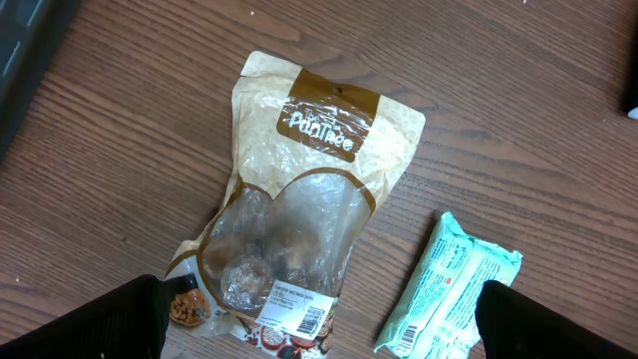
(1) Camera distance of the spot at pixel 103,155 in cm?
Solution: 26.0 cm
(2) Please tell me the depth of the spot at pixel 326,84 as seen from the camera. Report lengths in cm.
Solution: 26.0 cm
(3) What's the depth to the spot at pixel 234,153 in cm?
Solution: 24.0 cm
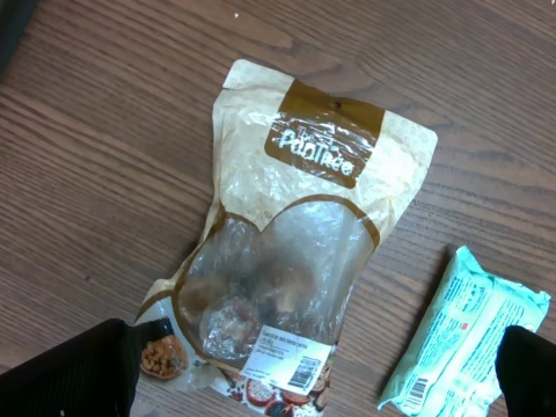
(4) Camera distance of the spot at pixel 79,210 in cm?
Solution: 27.7 cm
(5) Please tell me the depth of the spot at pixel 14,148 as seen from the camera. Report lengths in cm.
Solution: 27.8 cm
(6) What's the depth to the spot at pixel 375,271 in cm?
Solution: 27.1 cm
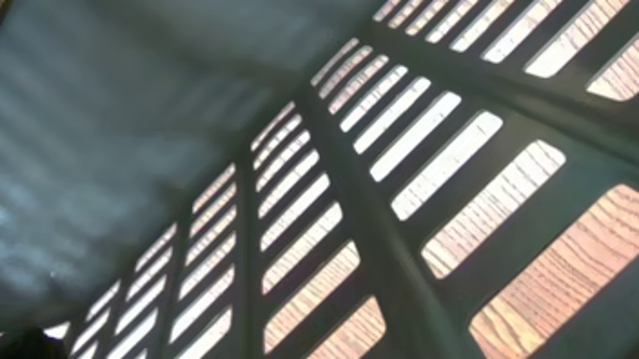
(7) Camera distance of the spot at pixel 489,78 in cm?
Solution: 12.0 cm
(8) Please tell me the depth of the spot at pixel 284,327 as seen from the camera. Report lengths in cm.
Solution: 11.7 cm
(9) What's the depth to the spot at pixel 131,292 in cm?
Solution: 23.3 cm
